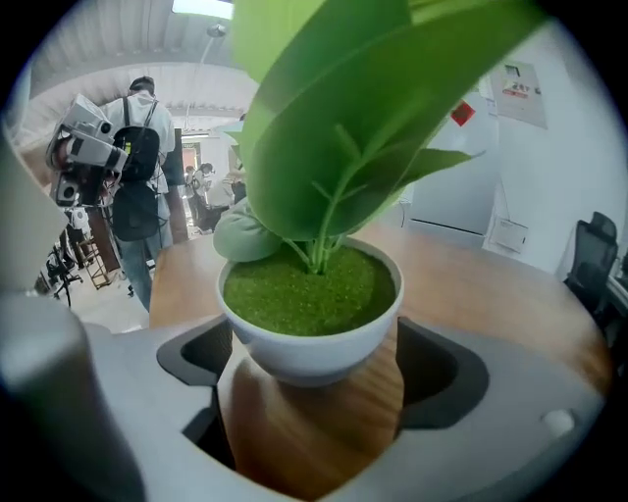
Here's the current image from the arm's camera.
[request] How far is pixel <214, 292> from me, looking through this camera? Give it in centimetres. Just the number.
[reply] 17.2
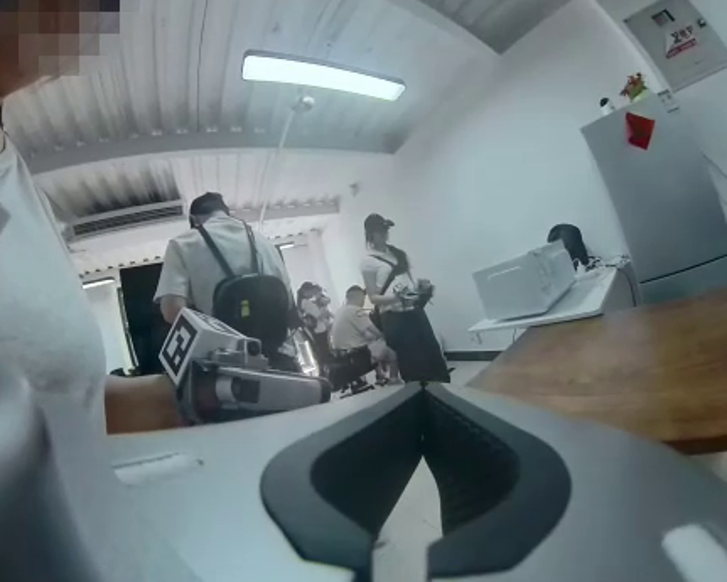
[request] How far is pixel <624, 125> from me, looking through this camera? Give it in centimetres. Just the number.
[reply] 63.0
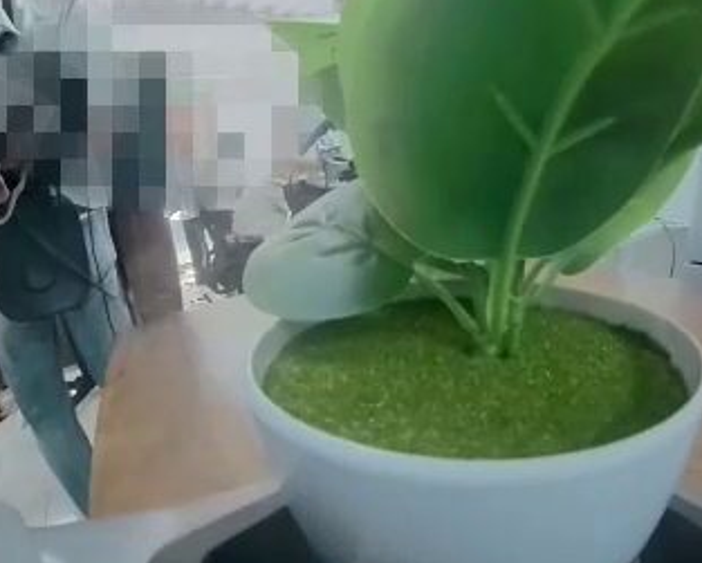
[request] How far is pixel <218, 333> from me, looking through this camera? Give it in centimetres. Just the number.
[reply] 36.9
